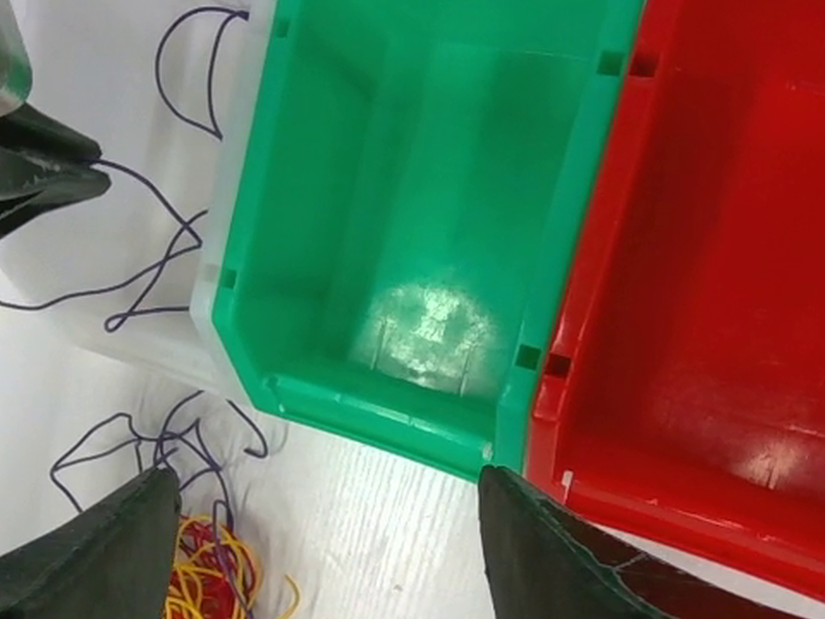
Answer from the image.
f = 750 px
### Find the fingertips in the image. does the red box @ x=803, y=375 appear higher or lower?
Higher.

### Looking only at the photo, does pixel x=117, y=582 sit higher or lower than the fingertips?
Lower.

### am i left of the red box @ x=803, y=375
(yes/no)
Yes.

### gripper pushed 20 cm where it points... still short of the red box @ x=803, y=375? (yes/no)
No.

